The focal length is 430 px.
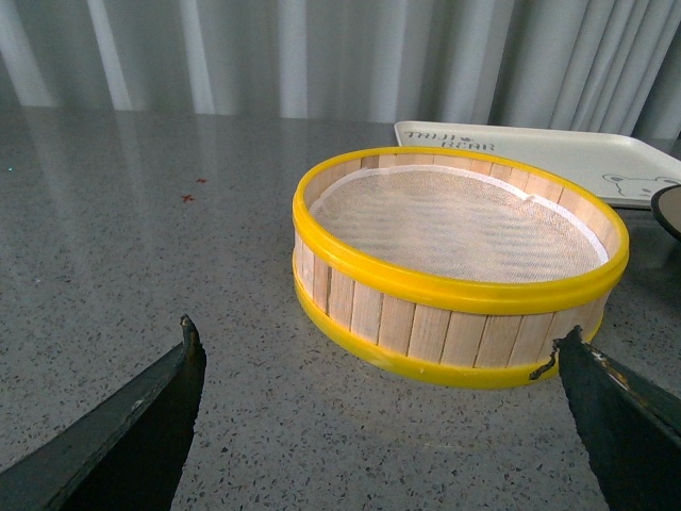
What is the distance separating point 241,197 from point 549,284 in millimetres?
316

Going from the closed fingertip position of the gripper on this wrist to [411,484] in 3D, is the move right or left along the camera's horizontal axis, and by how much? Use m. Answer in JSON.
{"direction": "right", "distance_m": 0.022}

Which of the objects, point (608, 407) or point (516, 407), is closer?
point (608, 407)

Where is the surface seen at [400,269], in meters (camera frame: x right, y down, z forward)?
(0.030, 0.004, 0.212)

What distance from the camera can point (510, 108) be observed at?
0.731 meters

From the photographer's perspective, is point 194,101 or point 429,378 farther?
point 194,101

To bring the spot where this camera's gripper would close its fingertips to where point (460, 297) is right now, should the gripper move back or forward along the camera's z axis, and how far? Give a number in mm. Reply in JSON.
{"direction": "forward", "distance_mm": 103}

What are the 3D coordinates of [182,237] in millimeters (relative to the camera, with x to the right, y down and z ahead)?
(-134, -21, 361)

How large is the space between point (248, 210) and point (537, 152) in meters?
0.462

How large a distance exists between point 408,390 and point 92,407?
0.163 m

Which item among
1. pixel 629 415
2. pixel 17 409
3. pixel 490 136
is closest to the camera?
pixel 629 415

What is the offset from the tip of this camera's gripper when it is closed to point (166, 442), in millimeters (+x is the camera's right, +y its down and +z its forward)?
(-42, 13, -21)

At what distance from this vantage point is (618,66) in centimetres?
66.2

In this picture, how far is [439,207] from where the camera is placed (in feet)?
1.198

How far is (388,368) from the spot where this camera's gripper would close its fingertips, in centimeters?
14.6

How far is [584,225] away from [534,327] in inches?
5.44

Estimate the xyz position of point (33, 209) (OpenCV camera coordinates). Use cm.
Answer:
(-29.1, -5.0, 39.8)

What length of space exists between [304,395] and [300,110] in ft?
1.943

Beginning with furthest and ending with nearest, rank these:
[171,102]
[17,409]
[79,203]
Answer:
[171,102] → [79,203] → [17,409]

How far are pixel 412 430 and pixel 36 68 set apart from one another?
80.4 cm

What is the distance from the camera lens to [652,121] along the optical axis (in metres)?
0.738

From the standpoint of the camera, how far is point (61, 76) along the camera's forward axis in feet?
2.307

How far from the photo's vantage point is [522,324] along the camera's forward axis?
213mm

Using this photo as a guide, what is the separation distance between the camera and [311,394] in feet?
0.740

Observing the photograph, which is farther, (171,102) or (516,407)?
(171,102)

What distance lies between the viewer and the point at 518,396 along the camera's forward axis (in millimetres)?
231

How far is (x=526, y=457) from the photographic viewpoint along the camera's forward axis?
19.9 centimetres
